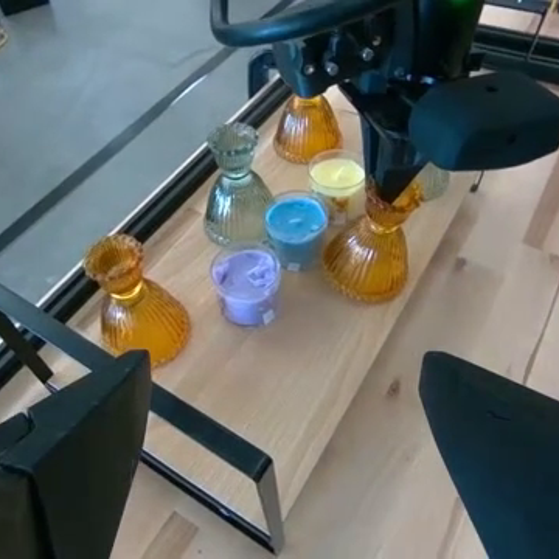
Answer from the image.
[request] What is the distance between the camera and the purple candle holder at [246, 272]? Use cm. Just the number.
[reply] 37.4
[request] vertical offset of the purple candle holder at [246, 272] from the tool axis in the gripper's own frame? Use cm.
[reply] down by 6.4
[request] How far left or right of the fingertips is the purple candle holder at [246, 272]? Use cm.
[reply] left by 0.8
